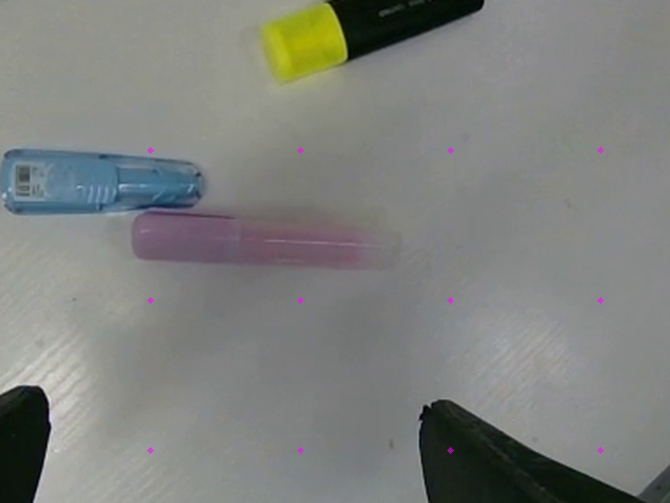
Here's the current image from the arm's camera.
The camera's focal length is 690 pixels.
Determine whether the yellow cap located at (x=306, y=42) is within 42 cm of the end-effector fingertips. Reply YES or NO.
YES
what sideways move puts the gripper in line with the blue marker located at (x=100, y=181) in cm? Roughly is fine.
left by 6
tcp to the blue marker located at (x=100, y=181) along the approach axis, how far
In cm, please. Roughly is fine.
15
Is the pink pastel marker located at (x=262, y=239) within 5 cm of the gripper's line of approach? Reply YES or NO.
NO
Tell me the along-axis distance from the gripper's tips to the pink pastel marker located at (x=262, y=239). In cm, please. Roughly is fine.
14
